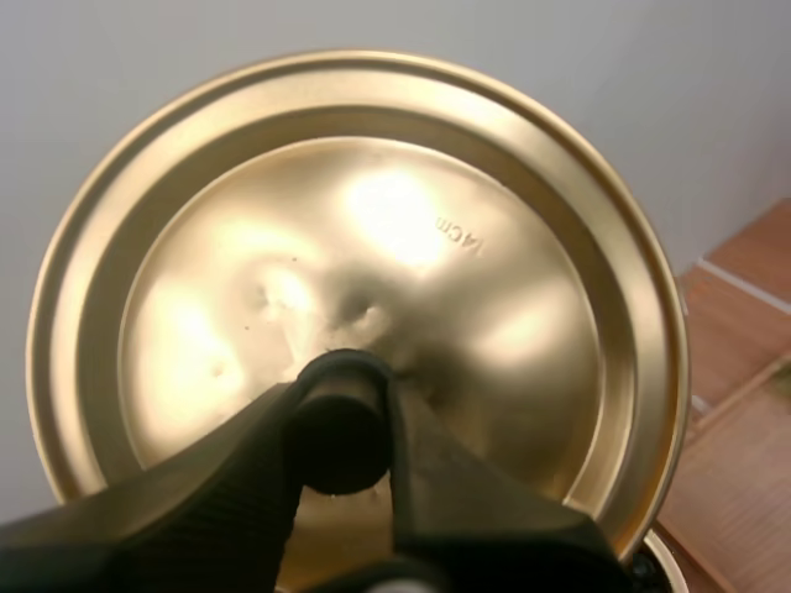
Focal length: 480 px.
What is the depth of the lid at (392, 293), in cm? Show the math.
Real size ~ 16.7 cm
Endpoints: (46, 256), (682, 324)
Apparent size = sqrt((682 - 46)**2 + (324 - 256)**2) = 640 px
Depth = focal length * real size / apparent size = 480 * 16.7 / 640 = 12.5 cm
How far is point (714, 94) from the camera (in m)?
0.449
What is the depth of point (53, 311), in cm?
12.9
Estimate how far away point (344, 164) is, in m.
0.130
